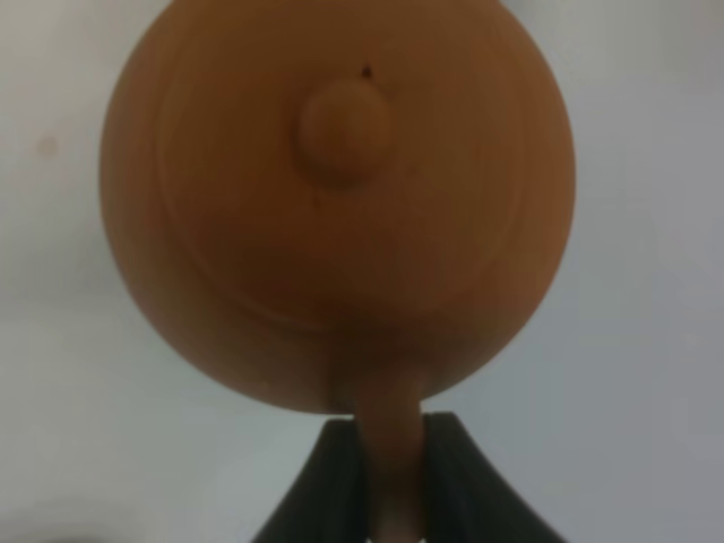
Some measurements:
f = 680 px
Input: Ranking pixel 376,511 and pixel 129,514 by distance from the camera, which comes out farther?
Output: My answer is pixel 129,514.
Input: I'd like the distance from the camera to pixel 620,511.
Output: It's 331 mm away.
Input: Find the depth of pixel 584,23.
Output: That's 268 mm.
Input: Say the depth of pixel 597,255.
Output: Close to 290 mm.
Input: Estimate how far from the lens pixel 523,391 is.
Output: Roughly 310 mm.
